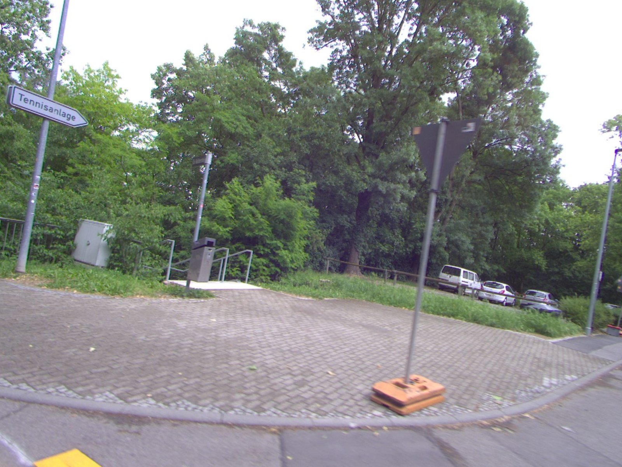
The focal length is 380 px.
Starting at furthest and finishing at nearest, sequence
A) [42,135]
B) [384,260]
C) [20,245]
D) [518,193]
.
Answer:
[518,193] > [42,135] > [384,260] > [20,245]

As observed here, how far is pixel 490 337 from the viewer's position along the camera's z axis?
8713 mm

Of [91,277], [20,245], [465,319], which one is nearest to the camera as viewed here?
[91,277]

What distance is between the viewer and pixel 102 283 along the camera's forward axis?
7518 millimetres

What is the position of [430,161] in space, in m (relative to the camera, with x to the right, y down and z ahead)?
(1.32, -0.76, 4.22)

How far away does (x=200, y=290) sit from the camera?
318 inches

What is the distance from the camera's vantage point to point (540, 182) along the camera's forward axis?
30.7m

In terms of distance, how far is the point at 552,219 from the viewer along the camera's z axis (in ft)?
180

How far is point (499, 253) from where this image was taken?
2296 inches

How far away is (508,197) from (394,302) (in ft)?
83.6

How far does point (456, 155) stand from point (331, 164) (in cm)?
1848

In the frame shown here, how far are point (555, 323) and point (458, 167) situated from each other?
9298 millimetres

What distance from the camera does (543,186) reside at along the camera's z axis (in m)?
28.8

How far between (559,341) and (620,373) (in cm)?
264

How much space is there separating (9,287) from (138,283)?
2.47 meters

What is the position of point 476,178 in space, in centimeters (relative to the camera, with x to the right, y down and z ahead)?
(1303, -412, 2995)

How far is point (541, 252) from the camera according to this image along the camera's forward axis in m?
54.7

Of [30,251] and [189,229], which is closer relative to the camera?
[30,251]

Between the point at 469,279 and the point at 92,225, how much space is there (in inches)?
990

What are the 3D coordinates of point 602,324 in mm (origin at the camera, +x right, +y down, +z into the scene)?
(11671, 3494, 15008)

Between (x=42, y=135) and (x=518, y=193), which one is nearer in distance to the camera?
(x=42, y=135)

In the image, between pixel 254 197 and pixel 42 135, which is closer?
pixel 254 197

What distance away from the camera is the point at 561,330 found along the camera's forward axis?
10.6 m
